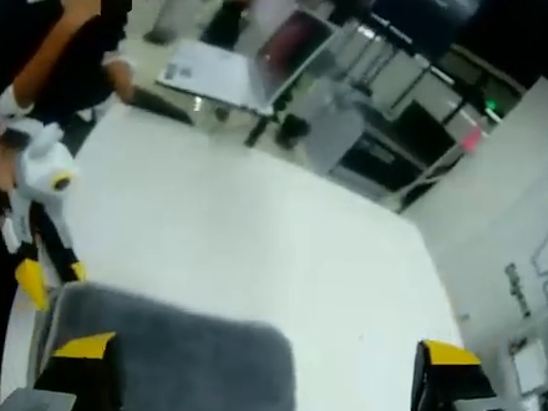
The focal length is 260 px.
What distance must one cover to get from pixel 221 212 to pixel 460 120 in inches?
141.11

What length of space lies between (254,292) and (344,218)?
38.8 cm

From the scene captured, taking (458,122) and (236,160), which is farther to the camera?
(458,122)

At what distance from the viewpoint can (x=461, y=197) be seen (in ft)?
6.791

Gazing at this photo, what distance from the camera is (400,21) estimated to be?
14.29 inches

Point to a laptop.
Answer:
(218,67)

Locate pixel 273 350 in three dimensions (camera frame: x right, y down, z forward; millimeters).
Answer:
(1, 202, 331)

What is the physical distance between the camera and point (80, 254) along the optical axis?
0.286 meters

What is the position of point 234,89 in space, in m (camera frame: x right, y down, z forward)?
(-0.087, -0.269, 0.562)

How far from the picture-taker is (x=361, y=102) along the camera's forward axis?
2135 mm

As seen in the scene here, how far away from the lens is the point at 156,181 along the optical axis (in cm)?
44.4

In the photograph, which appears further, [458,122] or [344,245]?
[458,122]

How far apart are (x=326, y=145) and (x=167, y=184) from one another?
205.0 centimetres

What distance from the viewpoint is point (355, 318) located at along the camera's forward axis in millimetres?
492

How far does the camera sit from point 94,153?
0.398 m

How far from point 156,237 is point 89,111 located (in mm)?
566

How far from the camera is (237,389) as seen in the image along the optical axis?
268 millimetres

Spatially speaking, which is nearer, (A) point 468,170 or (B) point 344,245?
(B) point 344,245
